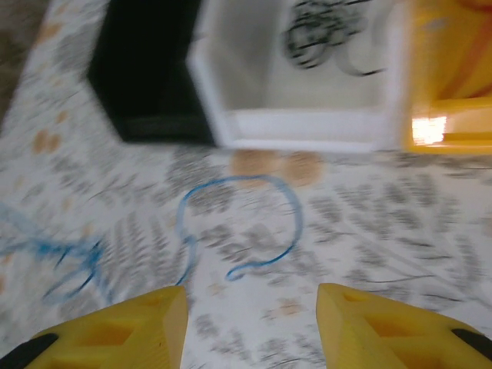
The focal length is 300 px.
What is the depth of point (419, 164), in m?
0.184
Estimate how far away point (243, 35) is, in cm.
21.9
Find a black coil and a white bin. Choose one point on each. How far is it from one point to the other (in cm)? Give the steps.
Black coil: at (324, 26), depth ~ 23.5 cm
White bin: at (264, 103), depth ~ 24.7 cm
Gap in the image plane ~ 7.5 cm
Depth gap = 24.7 - 23.5 = 1.2 cm
Straight-line distance = sqrt(gap in the image plane**2 + depth gap**2) = sqrt(7.5**2 + 1.2**2) = 7.6 cm
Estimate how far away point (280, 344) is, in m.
0.200
